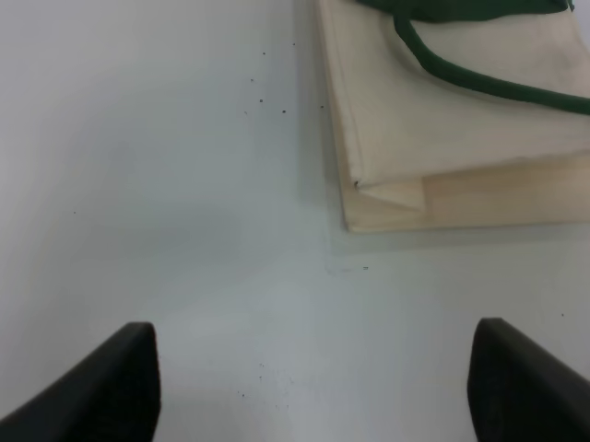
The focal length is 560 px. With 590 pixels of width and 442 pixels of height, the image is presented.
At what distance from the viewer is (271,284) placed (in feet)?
1.296

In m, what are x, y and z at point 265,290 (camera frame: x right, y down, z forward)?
(-0.024, 0.047, 0.393)

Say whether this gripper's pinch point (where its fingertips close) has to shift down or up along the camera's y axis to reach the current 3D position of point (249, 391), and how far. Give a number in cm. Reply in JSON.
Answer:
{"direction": "down", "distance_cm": 7.6}

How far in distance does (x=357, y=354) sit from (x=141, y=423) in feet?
0.891

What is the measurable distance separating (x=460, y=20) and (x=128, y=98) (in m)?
0.310

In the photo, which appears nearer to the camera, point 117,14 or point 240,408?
point 240,408

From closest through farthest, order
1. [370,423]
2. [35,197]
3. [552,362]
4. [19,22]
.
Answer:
[552,362] < [370,423] < [35,197] < [19,22]

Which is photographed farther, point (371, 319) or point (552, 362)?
point (371, 319)

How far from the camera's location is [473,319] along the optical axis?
386 mm

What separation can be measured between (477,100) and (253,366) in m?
0.275

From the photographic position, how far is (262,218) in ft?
1.394

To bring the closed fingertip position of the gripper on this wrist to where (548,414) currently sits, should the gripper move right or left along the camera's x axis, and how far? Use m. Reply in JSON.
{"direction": "right", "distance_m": 0.036}

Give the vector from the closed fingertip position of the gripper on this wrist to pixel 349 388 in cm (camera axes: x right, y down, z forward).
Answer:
(2.8, 7.4, 23.4)

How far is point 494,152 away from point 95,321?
29.8 cm

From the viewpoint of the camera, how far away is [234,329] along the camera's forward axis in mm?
377

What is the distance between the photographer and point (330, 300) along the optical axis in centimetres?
39.0

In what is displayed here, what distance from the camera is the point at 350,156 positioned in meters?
0.393

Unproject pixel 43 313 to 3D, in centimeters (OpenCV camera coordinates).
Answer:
(-17.3, 6.0, 38.0)

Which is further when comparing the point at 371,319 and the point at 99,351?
the point at 371,319

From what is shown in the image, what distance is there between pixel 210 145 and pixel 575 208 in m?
0.290

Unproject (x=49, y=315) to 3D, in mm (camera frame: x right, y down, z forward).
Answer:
(-169, 61, 380)

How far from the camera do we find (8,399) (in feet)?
1.146

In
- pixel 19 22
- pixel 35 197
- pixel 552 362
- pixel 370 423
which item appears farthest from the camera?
pixel 19 22

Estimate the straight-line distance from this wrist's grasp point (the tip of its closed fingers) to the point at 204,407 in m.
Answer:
0.248

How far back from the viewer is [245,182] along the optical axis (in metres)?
0.443

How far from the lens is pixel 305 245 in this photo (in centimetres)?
41.3

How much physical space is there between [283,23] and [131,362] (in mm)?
490
